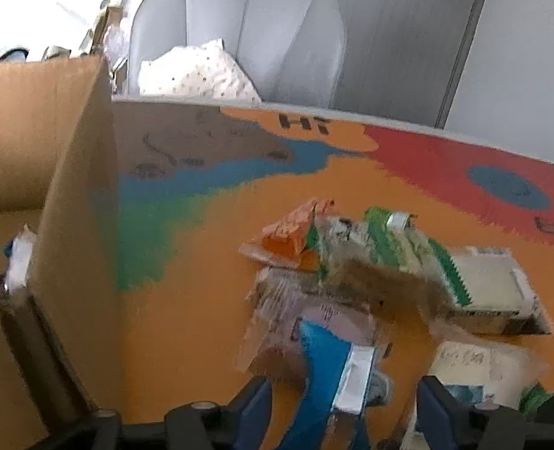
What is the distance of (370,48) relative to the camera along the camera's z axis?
187.9 centimetres

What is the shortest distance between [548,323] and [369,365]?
0.14 metres

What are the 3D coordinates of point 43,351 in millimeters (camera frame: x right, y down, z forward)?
(-53, 26, 90)

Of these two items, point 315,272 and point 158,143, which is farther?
point 158,143

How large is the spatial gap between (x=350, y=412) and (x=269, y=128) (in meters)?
0.35

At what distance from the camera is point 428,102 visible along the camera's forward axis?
78.59 inches

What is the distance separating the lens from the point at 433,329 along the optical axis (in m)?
0.22

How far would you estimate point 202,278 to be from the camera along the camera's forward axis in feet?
0.82

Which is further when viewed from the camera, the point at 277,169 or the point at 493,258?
the point at 277,169

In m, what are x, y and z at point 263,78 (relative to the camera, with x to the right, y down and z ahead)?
(-0.038, -0.342, 1.025)

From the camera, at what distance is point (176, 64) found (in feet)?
2.91

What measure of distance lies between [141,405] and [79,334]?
7.4 cm

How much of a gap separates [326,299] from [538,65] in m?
1.49

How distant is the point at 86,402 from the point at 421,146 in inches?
17.64

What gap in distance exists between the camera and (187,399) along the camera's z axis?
0.600 ft

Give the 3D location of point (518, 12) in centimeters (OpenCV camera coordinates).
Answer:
(87.3, -84.4, 142.1)

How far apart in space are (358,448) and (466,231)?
0.760 feet

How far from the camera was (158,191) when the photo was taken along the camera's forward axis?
324 mm

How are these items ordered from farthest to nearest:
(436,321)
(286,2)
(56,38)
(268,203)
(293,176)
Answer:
(56,38) → (286,2) → (293,176) → (268,203) → (436,321)

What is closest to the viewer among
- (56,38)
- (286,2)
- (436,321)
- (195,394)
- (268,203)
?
(195,394)

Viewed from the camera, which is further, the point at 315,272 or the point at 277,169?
the point at 277,169

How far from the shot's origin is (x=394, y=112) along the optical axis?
203.6 centimetres

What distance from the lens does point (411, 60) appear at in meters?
1.90
